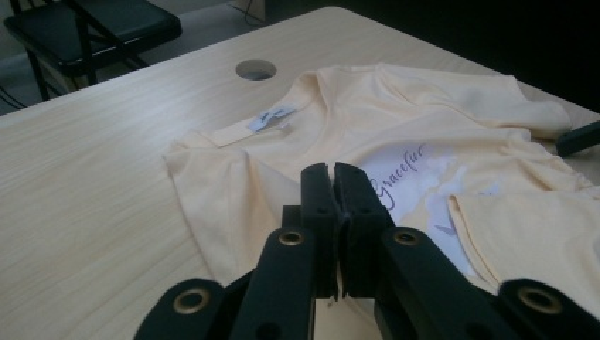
What's the camera's distance to the surface at <174, 160>?
Answer: 24.8 cm
Estimate, in the real 3D scene, the distance from the surface at <174, 160> to the surface at <445, 220>.
Answer: 22.0 cm
Tell me the distance from the camera to the surface at <413, 101>.
Answer: 34.4 cm
What's nearer the camera in this picture, the surface at <331, 237> or the surface at <445, 220>?
Answer: the surface at <331, 237>
Which is further off, the surface at <481, 165> or the surface at <195, 197>?
Answer: the surface at <481, 165>
